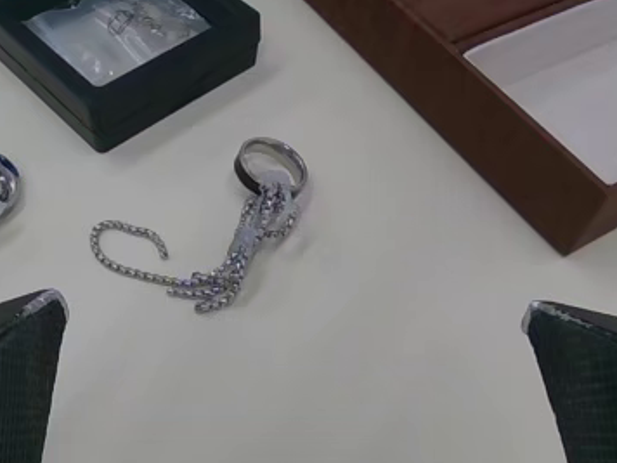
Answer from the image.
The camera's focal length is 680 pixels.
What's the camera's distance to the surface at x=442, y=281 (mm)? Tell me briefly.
The surface at x=442, y=281 lies at roughly 191 mm from the camera.
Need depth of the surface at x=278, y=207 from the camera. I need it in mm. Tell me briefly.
The surface at x=278, y=207 sits 188 mm from the camera.
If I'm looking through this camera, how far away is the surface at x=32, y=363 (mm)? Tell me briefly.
The depth of the surface at x=32, y=363 is 84 mm.
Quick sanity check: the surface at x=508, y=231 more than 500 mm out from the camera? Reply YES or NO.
NO
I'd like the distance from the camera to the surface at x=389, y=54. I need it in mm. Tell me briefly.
The range from the camera to the surface at x=389, y=54 is 232 mm.
